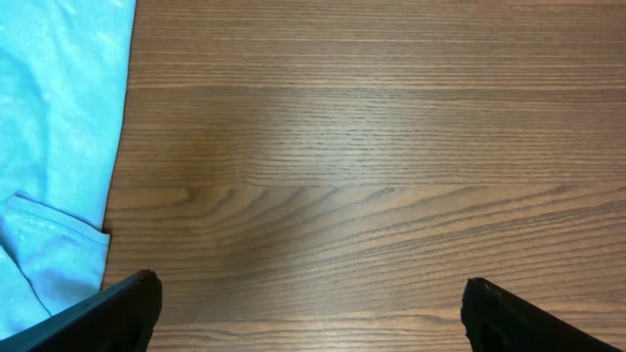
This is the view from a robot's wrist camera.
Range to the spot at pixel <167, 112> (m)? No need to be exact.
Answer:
0.28
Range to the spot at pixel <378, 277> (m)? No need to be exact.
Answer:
0.30
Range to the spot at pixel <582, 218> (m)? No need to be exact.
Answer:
0.32
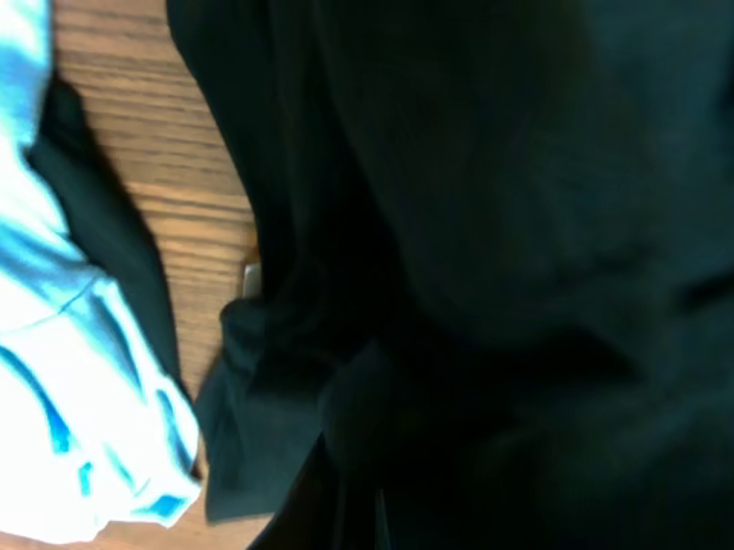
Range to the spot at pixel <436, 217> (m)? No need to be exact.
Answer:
0.15
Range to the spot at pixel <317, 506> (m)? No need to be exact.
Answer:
0.06
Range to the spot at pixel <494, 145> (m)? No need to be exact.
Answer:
0.14
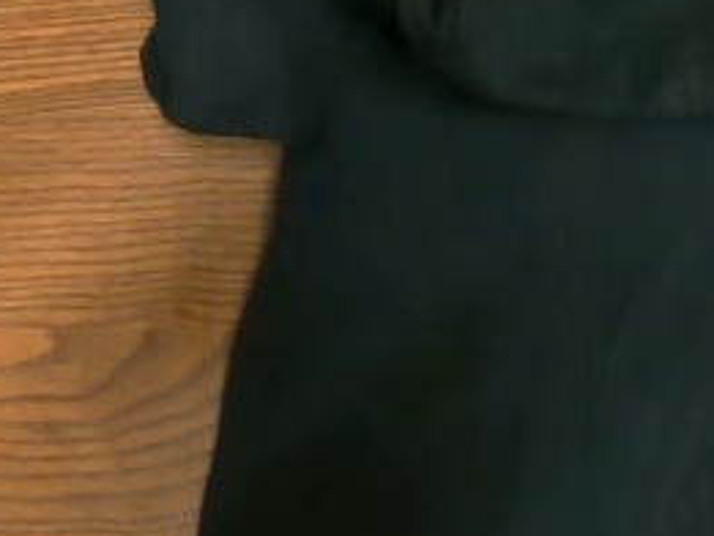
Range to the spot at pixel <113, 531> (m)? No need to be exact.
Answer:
0.32
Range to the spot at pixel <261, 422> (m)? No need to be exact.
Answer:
0.32
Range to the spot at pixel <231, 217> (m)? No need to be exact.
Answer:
0.31
